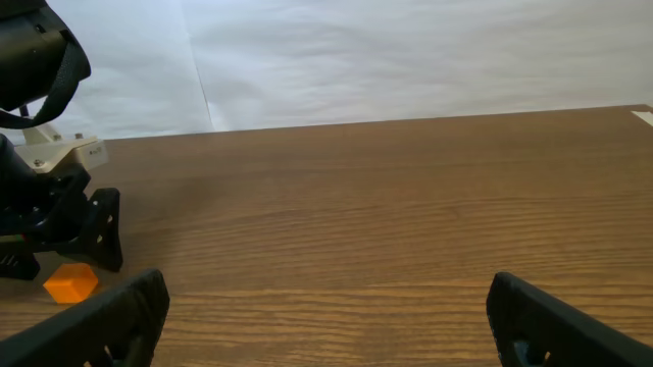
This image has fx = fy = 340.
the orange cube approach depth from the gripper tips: 6 inches
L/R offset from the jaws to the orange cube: left 9 inches
